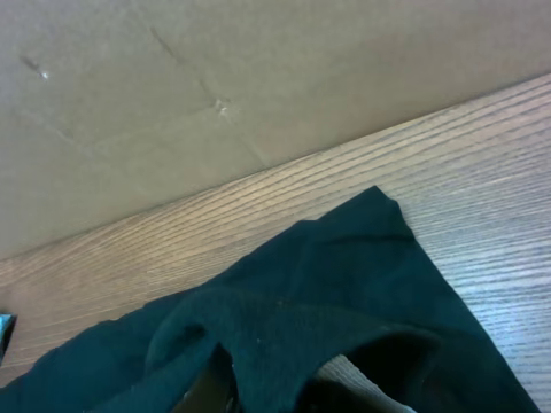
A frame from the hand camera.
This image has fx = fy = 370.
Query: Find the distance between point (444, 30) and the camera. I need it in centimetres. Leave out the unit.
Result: 28.8
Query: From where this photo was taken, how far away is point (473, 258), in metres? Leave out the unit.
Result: 0.289
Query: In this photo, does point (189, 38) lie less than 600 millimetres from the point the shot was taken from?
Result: Yes
